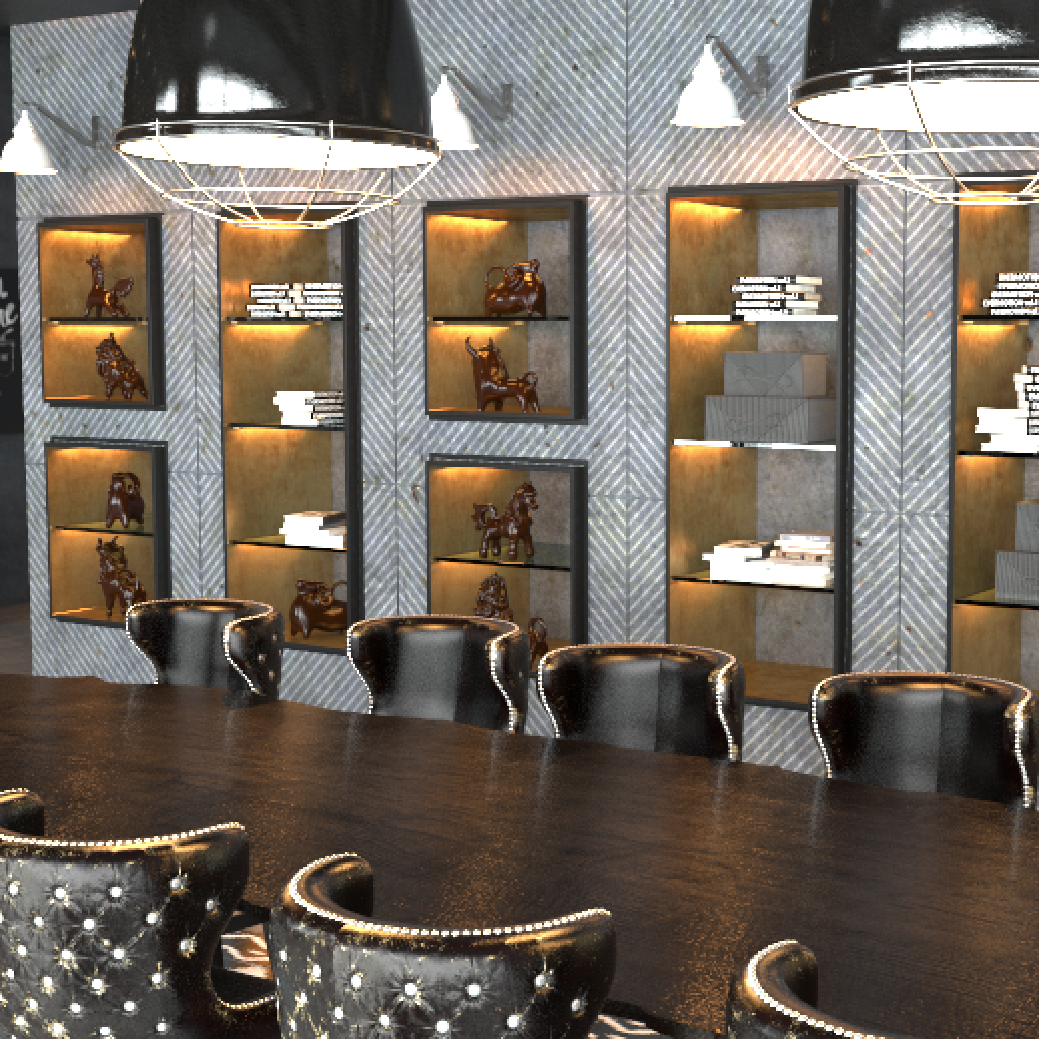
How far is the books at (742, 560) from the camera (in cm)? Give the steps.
Edge pixels: (708, 561), (768, 559)
Actual span ~ 21.9 cm
Span in the image = sqrt((768 - 708)**2 + (561 - 559)**2) = 60 px
Focal length ~ 1780 px
Depth = focal length * actual span / span in the image = 1780 * 21.9 / 60 = 649.7 cm
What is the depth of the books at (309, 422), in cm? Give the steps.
Edge pixels: (280, 421), (345, 423)
Actual span ~ 27.4 cm
Span in the image = sqrt((345 - 280)**2 + (423 - 421)**2) = 65 px
Depth = focal length * actual span / span in the image = 1780 * 27.4 / 65 = 750.3 cm
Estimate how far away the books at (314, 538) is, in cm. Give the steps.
Edge pixels: (282, 536), (345, 540)
Actual span ~ 26.5 cm
Span in the image = sqrt((345 - 282)**2 + (540 - 536)**2) = 63 px
Depth = focal length * actual span / span in the image = 1780 * 26.5 / 63 = 748.7 cm
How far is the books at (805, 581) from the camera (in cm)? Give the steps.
Edge pixels: (777, 579), (834, 579)
Actual span ~ 20.2 cm
Span in the image = 834 - 777 = 57 px
Depth = focal length * actual span / span in the image = 1780 * 20.2 / 57 = 630.8 cm
